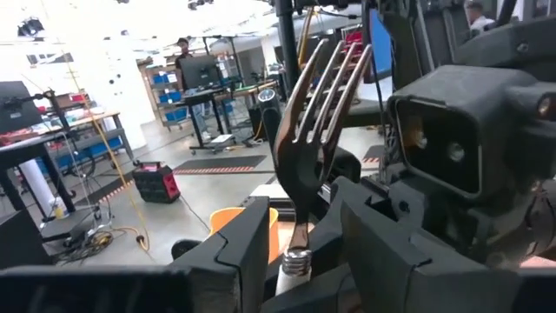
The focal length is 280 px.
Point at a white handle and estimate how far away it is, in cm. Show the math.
Position in the image: (288, 282)
Edge pixels: (277, 280), (303, 283)
Apparent span = sqrt((303 - 277)^2 + (283 - 280)^2) = 26 px
Physical span ≈ 1.1 cm
Depth = focal length * physical span / apparent span = 280 * 1.1 / 26 = 11.8 cm
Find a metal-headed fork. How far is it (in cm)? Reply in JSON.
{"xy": [300, 148], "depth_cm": 10.7}
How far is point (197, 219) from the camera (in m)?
2.59
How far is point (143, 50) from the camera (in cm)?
499.4
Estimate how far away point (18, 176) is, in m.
2.95
